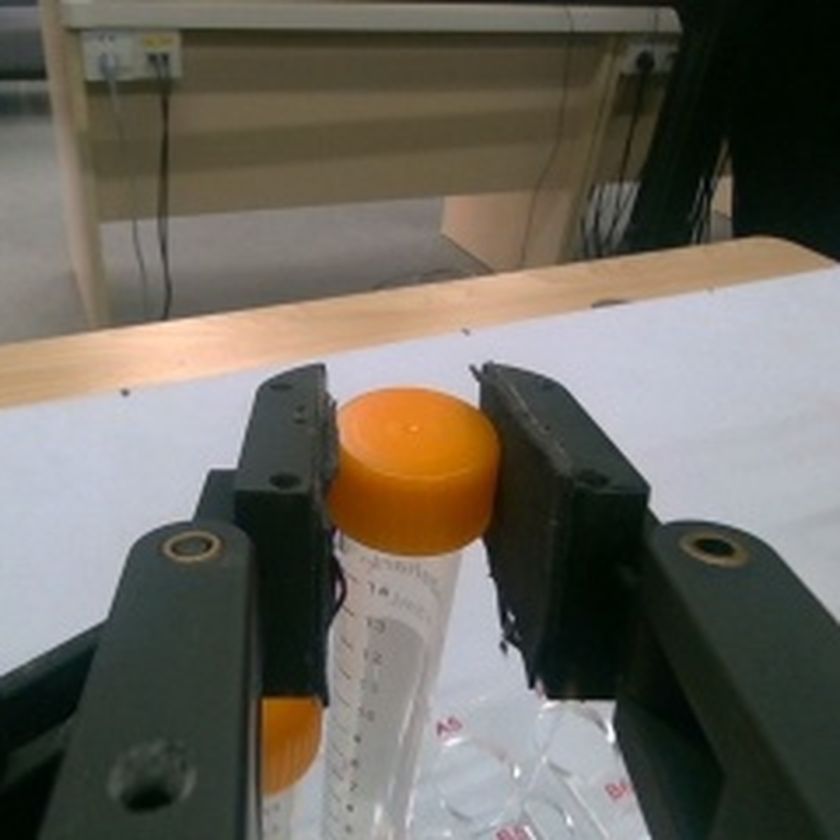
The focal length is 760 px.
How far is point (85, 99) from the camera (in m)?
1.380
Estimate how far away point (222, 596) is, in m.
0.064
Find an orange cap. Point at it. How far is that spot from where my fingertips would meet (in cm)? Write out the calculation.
Where the fingertips would meet: pixel (389, 470), depth ≈ 11.4 cm
Orange cap: pixel (414, 470), depth ≈ 8.6 cm
Forward = object depth - fingertip depth = 8.6 - 11.4 = -2.8 cm
Right of the fingertips ≈ 0.1 cm
Down from the fingertips ≈ -0.2 cm
Distance = sqrt(forward^2 + right^2 + down^2) = sqrt((-2.8)^2 + 0.1^2 + (-0.2)^2) = 2.8 cm
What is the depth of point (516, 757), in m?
0.227
